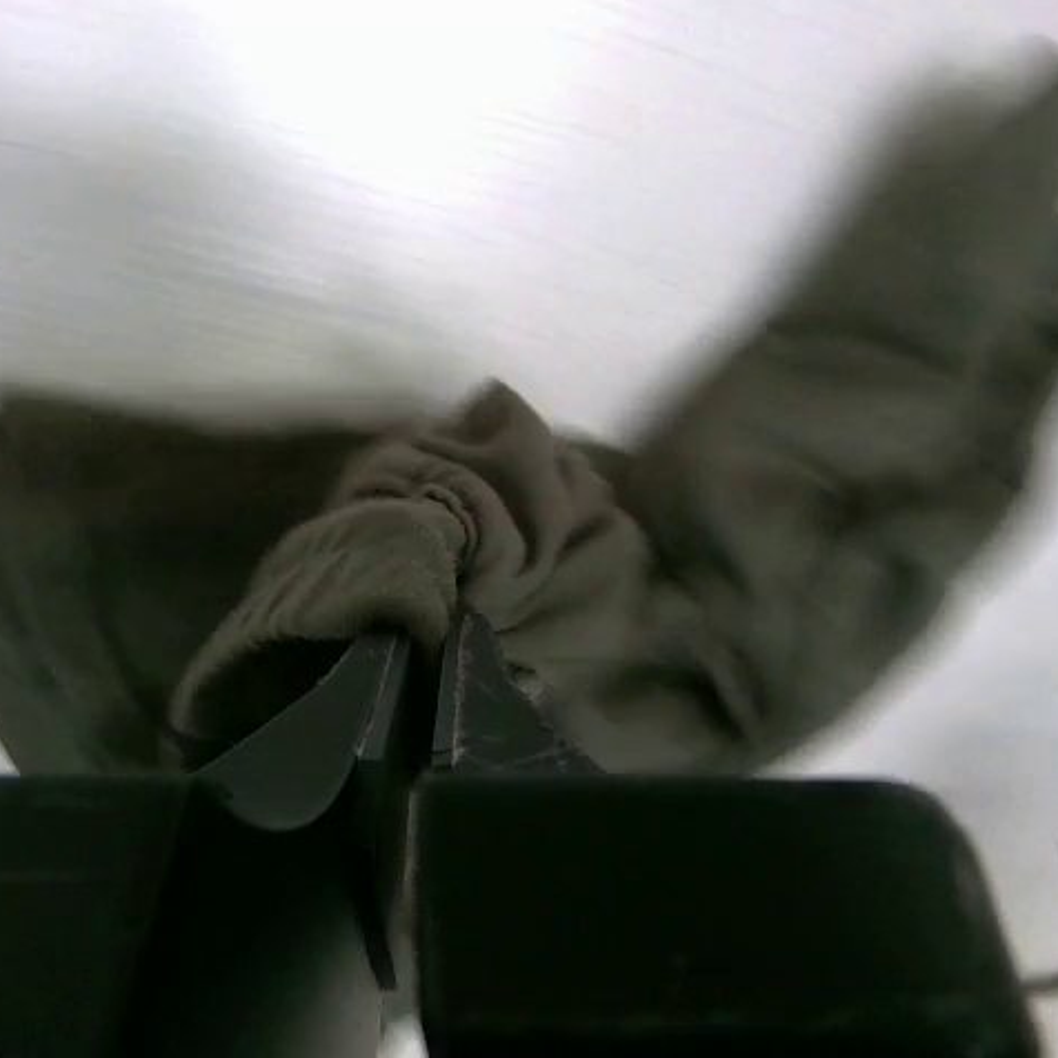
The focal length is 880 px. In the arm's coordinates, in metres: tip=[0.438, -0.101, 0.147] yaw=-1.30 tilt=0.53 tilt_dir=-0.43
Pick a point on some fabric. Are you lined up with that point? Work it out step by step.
Fabric: at (701, 590)
Spot straight below the gripper: (304, 394)
Offset right in the picture ≈ 0.128 m
Offset up in the picture ≈ -0.081 m
Picture right, in the arm's axes = (cos(yaw), sin(yaw)) = (cos(-1.30), sin(-1.30)) = (0.267, -0.964)
Picture up, in the arm's axes = (-sin(yaw), cos(yaw)) = (0.964, 0.267)
Move = offset right * picture right + offset up * picture up = 0.128 * (0.267, -0.964) + (-0.081) * (0.964, 0.267) = (-0.044, -0.145) m
Target = tip + move = (0.438, -0.101) + (-0.044, -0.145) = (0.394, -0.246) m
Length of the move = sqrt((-0.044)^2 + (-0.145)^2) = 0.152 m
Lined up (within 0.02 m)? 0.152 >= 0.02, so no
